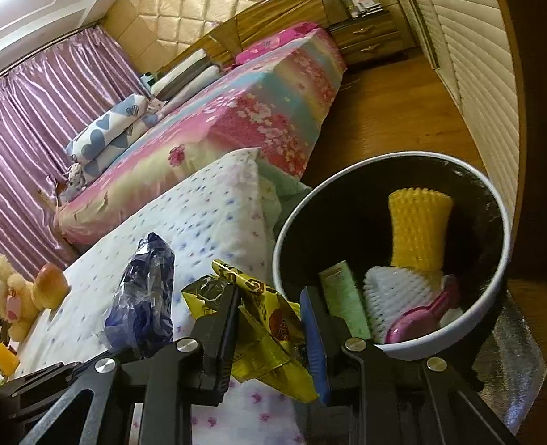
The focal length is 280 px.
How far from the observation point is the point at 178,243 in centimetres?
29.2

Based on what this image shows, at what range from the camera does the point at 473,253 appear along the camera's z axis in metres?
0.19

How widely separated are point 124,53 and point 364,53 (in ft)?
8.65

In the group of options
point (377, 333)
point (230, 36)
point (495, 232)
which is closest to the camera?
point (495, 232)

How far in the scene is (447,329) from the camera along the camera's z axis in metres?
0.11

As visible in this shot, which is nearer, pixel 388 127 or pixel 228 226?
pixel 228 226

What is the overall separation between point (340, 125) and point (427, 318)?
4.051ft

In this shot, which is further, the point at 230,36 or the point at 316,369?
the point at 230,36

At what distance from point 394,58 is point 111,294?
2.08m

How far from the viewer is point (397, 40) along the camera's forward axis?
1486mm

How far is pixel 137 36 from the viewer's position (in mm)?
2289

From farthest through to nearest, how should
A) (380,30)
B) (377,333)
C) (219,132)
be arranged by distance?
(380,30)
(219,132)
(377,333)

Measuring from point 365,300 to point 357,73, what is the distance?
1.84 m

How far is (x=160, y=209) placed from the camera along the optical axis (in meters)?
0.40

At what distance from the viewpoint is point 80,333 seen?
27.4cm

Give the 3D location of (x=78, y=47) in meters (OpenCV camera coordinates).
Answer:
(-2.053, -1.860, 1.918)

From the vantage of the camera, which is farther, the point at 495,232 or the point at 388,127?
the point at 388,127

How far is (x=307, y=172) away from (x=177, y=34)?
2.31 m

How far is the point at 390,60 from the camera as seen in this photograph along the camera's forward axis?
158.2 centimetres

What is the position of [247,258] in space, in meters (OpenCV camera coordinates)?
(-0.022, 0.031, 0.236)

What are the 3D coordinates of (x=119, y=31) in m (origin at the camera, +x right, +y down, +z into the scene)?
(-1.771, -2.211, 2.243)

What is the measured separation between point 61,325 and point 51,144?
232.7 centimetres

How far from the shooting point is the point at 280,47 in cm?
148.0
